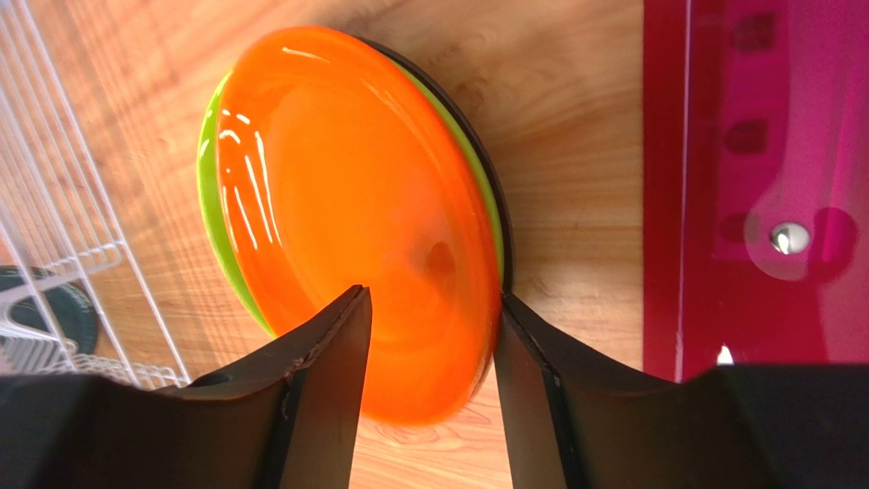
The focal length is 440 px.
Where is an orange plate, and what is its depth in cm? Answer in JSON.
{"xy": [354, 208], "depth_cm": 18.0}
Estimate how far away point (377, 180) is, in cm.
16.9
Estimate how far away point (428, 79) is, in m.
0.159
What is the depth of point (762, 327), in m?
0.120
